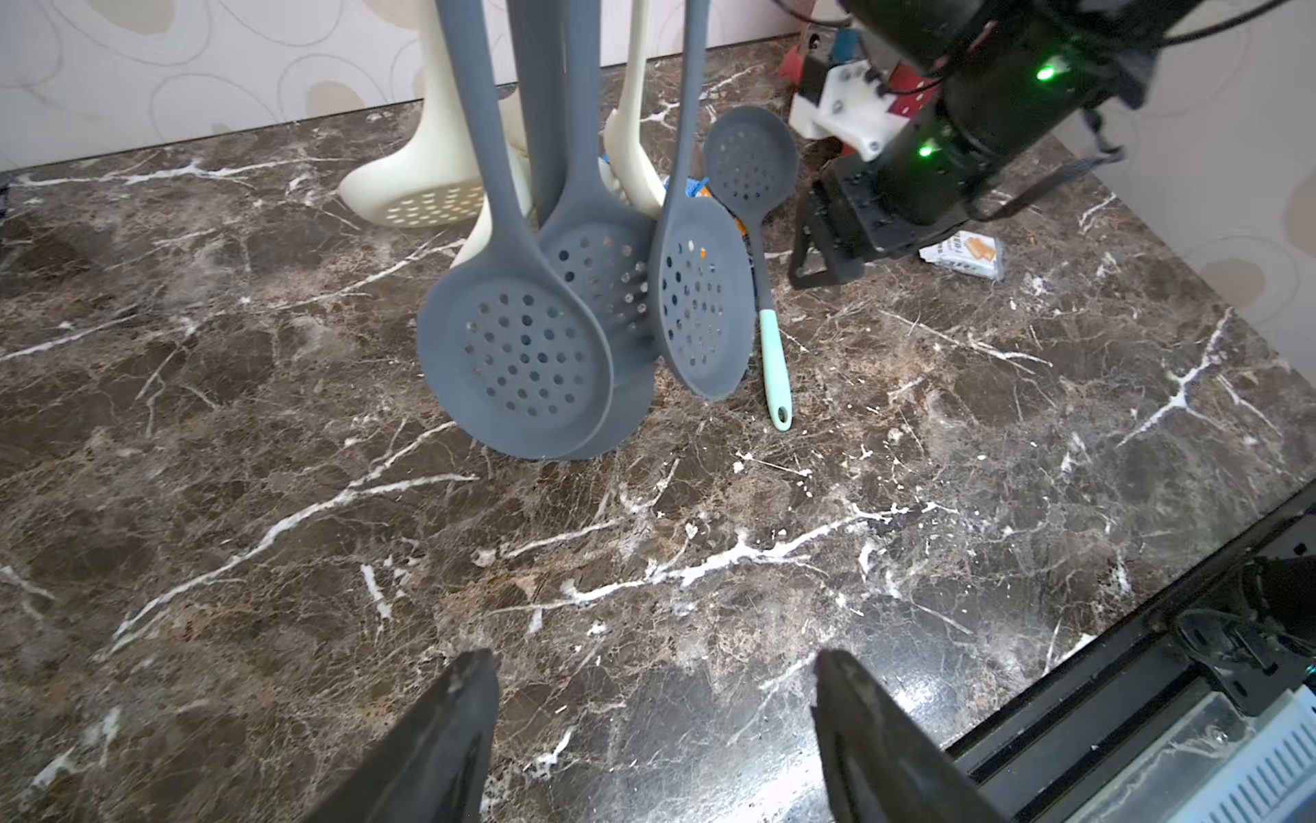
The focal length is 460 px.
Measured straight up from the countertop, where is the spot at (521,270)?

About 171 mm.

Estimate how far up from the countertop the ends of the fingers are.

About 241 mm.

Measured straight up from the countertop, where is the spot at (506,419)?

About 109 mm.

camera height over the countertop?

About 348 mm.

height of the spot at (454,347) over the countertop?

About 136 mm.

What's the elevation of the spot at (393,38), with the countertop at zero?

About 36 mm.

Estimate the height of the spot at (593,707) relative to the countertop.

About 0 mm.

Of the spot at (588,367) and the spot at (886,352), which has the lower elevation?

The spot at (886,352).

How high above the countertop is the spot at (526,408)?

About 115 mm.

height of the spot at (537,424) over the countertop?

About 111 mm.

